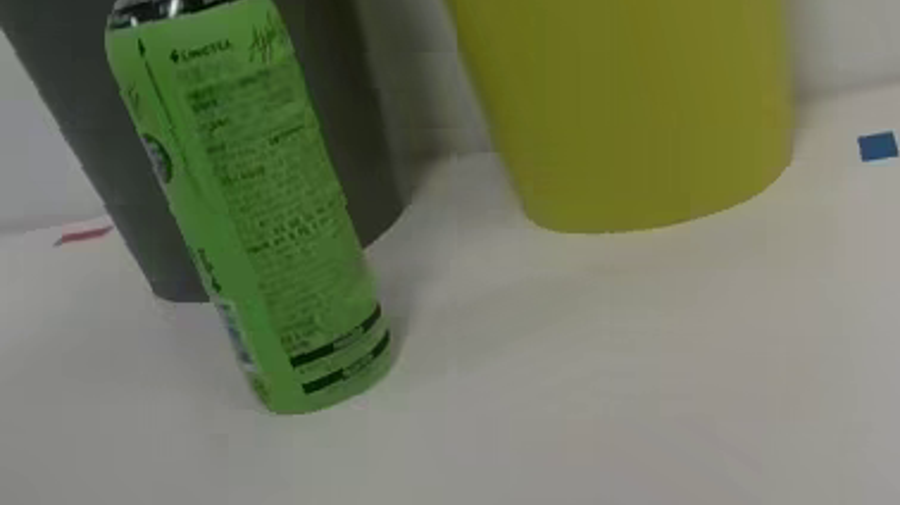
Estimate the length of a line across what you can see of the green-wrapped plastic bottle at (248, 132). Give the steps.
True size ≈ 6.2 cm
Opposite edges: (154, 170), (311, 107)
Size in the image = √((311 − 154)² + (170 − 107)²) = 169 px
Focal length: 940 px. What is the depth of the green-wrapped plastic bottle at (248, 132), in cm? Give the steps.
Depth = focal length × true size ÷ size in the image = 940 × 6.2 ÷ 169 = 34.5 cm
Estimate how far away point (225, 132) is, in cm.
33.2
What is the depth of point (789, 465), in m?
0.290
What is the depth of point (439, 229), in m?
0.545
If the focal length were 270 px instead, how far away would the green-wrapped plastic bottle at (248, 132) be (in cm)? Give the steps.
Depth = focal length × true size ÷ size in the image = 270 × 6.2 ÷ 169 = 9.9 cm
